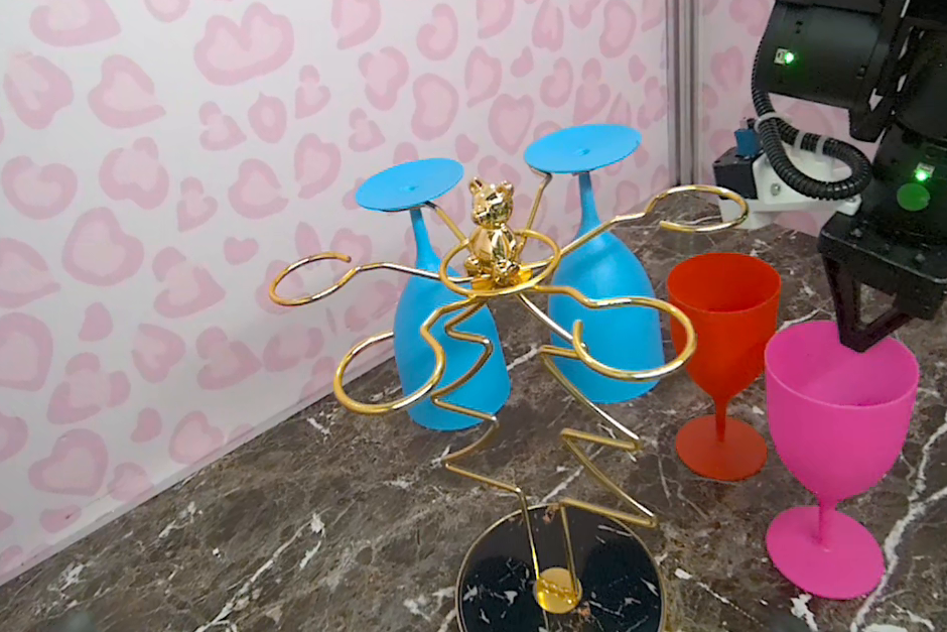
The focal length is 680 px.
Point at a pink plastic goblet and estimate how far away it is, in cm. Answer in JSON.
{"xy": [863, 422], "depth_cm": 39.9}
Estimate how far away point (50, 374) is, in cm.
66.1
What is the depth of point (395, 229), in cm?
82.3
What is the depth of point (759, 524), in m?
0.542
